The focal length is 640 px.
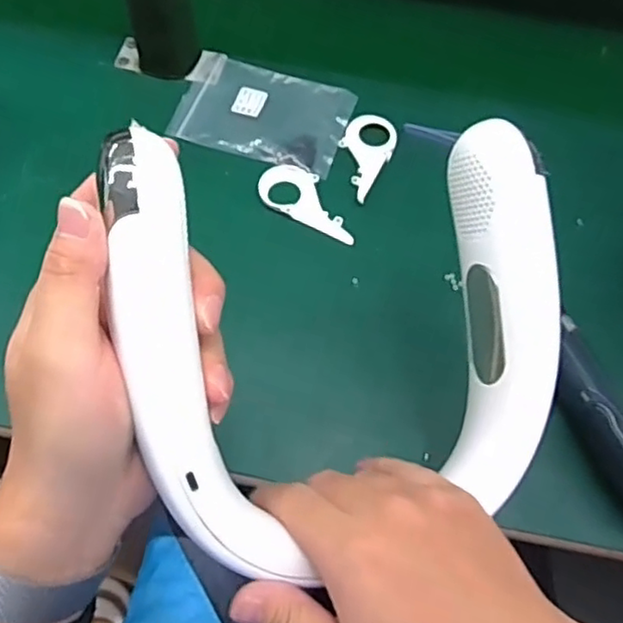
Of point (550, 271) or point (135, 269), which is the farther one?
point (550, 271)

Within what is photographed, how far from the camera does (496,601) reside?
0.244 metres

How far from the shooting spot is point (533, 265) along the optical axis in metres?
0.308

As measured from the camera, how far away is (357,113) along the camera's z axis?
1.933 feet

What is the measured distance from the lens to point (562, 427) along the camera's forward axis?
462 millimetres

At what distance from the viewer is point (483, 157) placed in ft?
1.007

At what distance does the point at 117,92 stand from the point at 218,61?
3.95 inches

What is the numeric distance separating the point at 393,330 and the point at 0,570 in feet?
1.036

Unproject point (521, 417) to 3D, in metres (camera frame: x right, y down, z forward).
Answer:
(0.100, 0.051, 0.309)

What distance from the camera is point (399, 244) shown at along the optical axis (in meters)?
0.520

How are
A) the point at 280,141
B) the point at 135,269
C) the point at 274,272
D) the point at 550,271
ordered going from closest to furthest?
the point at 135,269
the point at 550,271
the point at 274,272
the point at 280,141

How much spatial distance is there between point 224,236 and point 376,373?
16.3 cm

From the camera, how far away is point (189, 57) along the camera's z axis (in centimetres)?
60.0

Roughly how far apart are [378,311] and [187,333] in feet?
0.894

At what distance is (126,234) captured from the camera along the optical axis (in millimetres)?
225

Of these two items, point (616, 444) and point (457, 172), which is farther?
point (616, 444)

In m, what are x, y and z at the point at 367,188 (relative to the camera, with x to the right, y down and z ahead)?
(0.047, -0.104, 0.548)

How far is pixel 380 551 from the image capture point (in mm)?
248

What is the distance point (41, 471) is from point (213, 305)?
3.46 inches

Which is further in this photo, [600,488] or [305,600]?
[600,488]

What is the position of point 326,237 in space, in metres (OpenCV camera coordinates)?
(0.012, -0.061, 0.529)

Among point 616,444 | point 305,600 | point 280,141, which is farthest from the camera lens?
point 280,141

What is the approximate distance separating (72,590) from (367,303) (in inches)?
11.76
